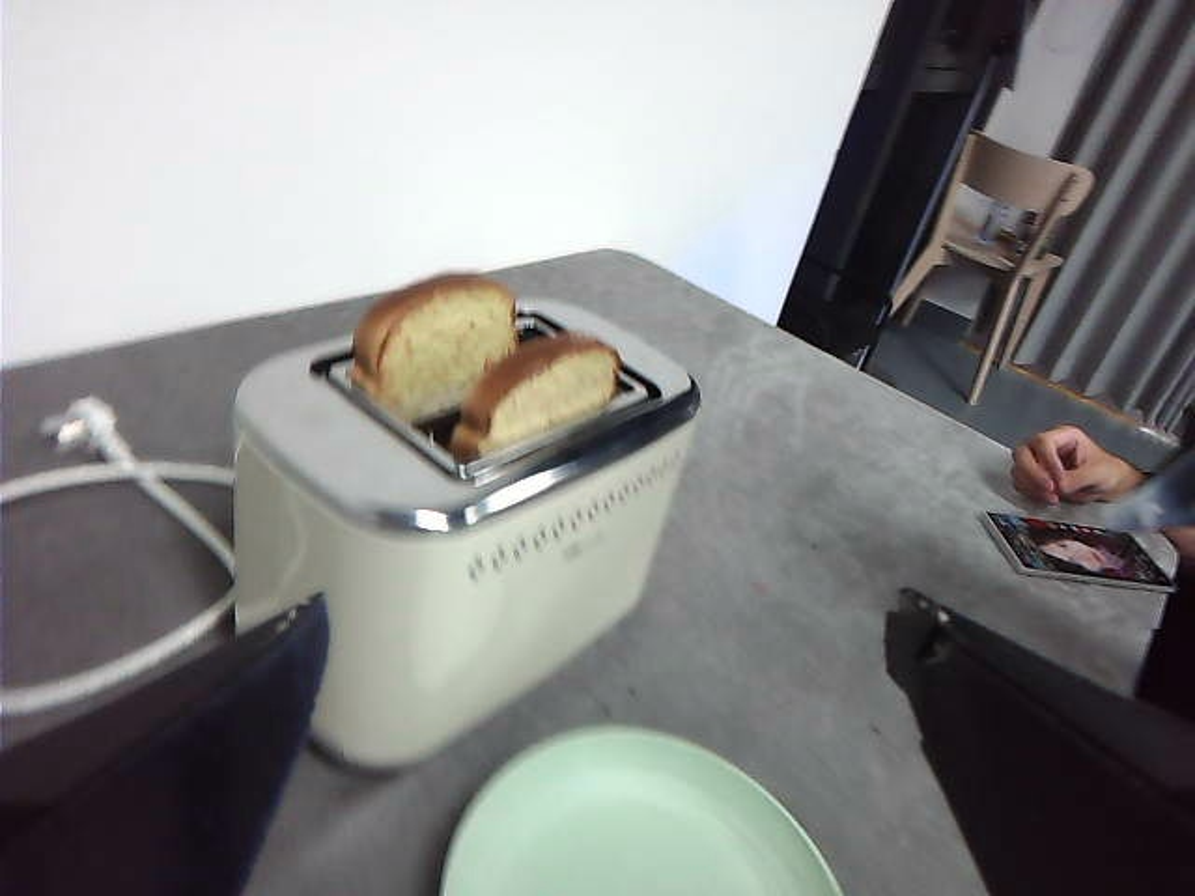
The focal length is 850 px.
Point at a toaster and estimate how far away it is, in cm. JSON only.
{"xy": [467, 560], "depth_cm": 38.0}
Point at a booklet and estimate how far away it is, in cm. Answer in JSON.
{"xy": [1080, 549], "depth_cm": 78.5}
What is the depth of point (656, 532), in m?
0.540
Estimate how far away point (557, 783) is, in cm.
45.9
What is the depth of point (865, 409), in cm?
95.4
